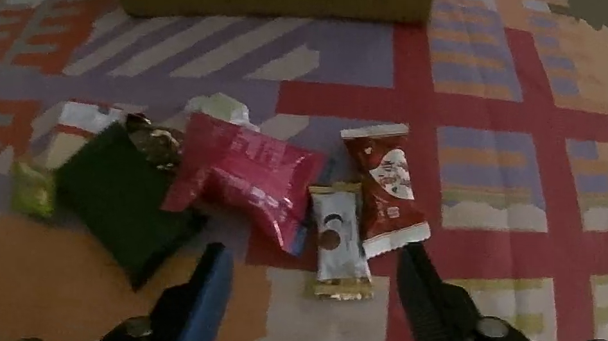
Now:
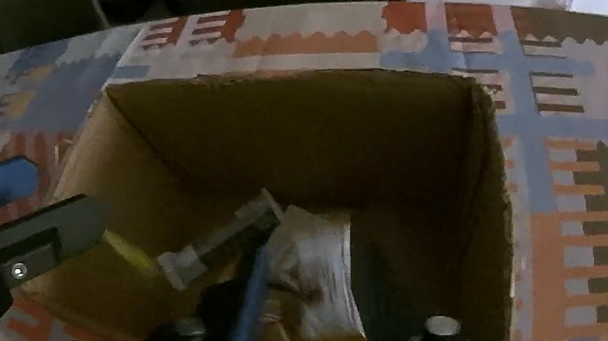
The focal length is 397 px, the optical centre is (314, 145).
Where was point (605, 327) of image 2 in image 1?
[562, 19]
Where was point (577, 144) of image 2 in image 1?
out of view
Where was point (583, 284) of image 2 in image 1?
out of view
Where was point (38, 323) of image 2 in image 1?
out of view
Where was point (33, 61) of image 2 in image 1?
out of view
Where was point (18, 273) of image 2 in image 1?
on the gripper
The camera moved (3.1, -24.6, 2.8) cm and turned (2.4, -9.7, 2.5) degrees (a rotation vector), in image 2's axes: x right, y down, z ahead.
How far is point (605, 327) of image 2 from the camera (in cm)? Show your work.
Same point in image 1: (562, 19)
Lens distortion: too large to triangulate
Estimated depth ≈ 21.6 cm
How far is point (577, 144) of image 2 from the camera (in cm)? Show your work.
Same point in image 1: out of view, so can't triangulate
Estimated depth ≈ 31.3 cm
